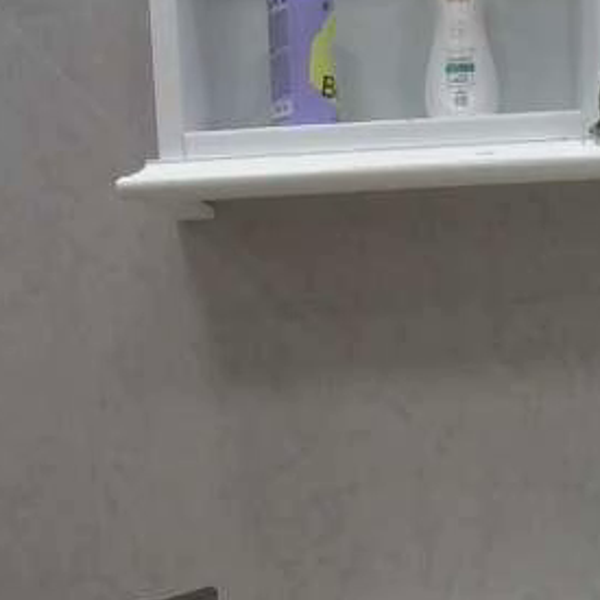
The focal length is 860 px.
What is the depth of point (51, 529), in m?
0.689
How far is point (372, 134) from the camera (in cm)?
53.2
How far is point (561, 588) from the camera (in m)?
0.657
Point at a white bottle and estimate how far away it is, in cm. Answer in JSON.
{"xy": [461, 79], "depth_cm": 56.5}
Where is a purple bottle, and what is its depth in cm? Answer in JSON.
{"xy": [300, 3], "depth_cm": 55.6}
